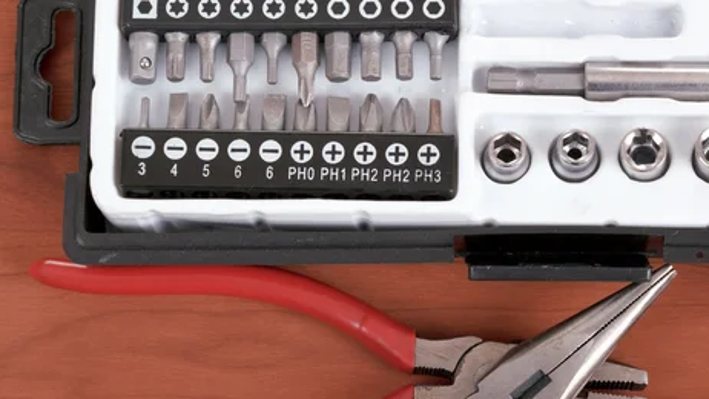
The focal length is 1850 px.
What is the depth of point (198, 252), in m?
0.479
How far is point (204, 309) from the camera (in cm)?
49.8
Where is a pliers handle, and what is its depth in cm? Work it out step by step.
Pixel: (244, 287)
Edge pixels: (32, 266), (413, 330)
Size in the image = √((413 - 32)² + (330 - 266)²) = 386 px
Physical size ≈ 10.1 cm
Depth = focal length · physical size / size in the image = 1850 · 10.1 / 386 = 48.4 cm
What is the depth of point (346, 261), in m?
0.481
